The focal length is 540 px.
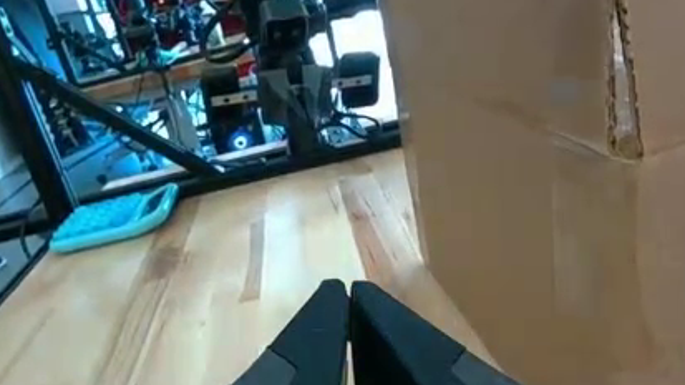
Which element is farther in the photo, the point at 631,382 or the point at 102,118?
the point at 102,118

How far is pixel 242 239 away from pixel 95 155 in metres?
0.326

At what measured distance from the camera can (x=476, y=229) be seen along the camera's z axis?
321 millimetres

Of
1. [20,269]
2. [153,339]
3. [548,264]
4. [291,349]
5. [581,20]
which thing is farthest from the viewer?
[20,269]

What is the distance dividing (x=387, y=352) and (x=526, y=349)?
24.1 cm

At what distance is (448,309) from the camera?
39.6 centimetres

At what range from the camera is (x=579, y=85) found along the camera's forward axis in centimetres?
19.0

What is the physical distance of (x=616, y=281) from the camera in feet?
0.649

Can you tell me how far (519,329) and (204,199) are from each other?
20.41 inches

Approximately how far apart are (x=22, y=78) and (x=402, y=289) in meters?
0.559

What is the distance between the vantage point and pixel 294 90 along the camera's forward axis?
1.875 feet

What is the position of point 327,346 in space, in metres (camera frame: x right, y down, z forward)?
(-0.002, 0.021, 0.074)

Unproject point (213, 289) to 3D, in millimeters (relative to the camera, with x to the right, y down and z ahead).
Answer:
(-123, 92, 498)

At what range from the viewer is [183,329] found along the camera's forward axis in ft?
1.461

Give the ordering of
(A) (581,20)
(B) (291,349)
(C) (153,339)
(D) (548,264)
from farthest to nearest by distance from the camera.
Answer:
(C) (153,339)
(D) (548,264)
(A) (581,20)
(B) (291,349)

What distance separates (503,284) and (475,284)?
0.048 meters

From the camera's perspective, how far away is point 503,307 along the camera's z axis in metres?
0.309

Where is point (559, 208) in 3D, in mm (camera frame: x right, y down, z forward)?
(88, 7, 224)

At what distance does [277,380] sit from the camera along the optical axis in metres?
0.064

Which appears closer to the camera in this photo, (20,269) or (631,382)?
(631,382)

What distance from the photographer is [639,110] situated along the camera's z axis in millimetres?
171

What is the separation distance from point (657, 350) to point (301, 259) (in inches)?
13.87
